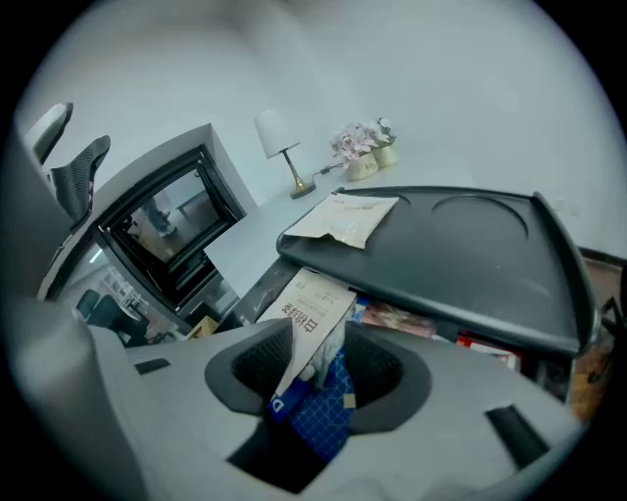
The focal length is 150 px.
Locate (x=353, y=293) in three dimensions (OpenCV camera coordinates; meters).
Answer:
(0.032, 0.037, 0.115)

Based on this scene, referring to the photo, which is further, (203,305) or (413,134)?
(203,305)

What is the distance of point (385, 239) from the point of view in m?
0.11

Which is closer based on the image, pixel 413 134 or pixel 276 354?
pixel 276 354

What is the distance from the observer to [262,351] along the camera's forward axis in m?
0.07

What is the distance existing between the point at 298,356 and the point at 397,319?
0.08m

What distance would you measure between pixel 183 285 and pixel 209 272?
0.28m

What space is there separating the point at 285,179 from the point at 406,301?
1139 mm

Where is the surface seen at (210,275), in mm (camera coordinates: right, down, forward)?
(-829, 215, 1016)

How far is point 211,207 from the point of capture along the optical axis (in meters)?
1.38

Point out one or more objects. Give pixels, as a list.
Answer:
- black tray [480,259]

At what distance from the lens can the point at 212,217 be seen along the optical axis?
55.56 inches

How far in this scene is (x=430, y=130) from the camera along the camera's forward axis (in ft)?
2.07

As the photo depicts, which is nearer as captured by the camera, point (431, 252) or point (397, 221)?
point (431, 252)

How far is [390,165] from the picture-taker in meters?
0.50

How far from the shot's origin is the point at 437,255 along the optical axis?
0.256 feet

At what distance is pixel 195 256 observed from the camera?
1.23 metres

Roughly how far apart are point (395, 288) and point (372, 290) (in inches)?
0.54
